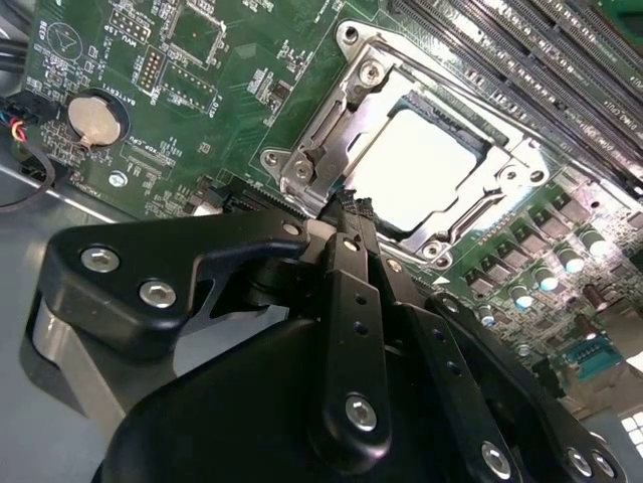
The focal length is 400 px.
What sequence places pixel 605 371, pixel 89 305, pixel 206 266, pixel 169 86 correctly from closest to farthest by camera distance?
pixel 89 305, pixel 206 266, pixel 169 86, pixel 605 371

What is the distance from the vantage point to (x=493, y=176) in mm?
162

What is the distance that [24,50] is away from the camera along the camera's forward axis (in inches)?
6.12

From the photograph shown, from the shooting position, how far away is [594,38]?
0.427ft

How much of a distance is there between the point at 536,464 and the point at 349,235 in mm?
74

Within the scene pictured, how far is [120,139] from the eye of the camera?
160mm

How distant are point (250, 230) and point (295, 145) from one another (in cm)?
6.9

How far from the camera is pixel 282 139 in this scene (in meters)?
0.16

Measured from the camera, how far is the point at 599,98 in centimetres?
14.3

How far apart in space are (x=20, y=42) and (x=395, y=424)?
19.2 cm

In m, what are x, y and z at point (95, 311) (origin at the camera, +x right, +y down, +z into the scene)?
(-0.037, 0.012, 0.065)

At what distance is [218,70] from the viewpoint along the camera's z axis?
0.15 meters

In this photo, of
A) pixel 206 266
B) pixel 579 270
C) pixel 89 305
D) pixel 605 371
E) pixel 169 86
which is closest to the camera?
pixel 89 305

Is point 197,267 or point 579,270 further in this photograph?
point 579,270

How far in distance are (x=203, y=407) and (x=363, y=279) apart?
0.06 m

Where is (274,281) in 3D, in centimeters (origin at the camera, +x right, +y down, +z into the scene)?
(-1.2, 1.1, 10.7)

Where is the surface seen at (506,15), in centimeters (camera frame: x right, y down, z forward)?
(6.1, -7.3, 12.8)

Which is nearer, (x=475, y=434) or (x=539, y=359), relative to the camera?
(x=475, y=434)

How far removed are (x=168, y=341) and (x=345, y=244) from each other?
0.06 m

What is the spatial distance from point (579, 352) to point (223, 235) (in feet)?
0.72

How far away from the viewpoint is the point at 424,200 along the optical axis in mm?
164

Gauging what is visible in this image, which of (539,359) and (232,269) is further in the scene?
(539,359)

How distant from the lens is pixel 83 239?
7.3 centimetres
